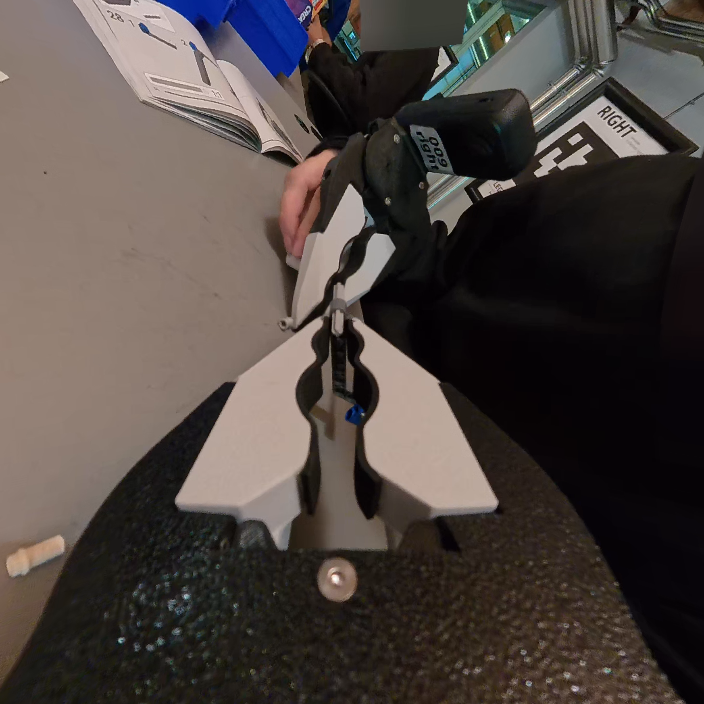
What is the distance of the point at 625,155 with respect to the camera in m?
0.626

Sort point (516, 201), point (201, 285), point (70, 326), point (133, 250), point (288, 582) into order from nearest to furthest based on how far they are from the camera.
point (288, 582), point (70, 326), point (133, 250), point (201, 285), point (516, 201)

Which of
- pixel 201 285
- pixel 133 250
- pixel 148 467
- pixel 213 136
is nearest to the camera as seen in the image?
pixel 148 467

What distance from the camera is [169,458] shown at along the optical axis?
71mm

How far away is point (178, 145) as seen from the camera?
0.734 feet

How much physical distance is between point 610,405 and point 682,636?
5.37 inches

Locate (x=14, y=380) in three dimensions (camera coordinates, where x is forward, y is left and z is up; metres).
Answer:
(0.092, 0.101, -0.009)

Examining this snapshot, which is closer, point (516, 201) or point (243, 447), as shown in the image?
point (243, 447)

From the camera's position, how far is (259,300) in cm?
21.0

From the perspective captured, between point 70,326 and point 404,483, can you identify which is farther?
point 70,326

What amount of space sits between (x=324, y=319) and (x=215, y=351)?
6.3cm

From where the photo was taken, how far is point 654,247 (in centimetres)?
25.6

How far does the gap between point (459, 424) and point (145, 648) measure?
0.072 metres

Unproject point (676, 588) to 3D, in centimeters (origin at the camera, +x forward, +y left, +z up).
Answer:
(20.4, -19.5, -14.4)

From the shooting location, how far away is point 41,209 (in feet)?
0.407

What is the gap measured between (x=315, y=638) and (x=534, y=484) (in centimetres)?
5.2

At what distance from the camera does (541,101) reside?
336.2 cm

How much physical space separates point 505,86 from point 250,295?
4507 mm

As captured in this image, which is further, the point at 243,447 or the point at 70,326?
the point at 70,326

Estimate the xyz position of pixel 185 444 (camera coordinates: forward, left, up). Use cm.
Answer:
(7.5, 4.0, -2.2)

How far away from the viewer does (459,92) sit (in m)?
3.557

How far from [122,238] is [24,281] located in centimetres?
5.0

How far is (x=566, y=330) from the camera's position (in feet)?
0.911
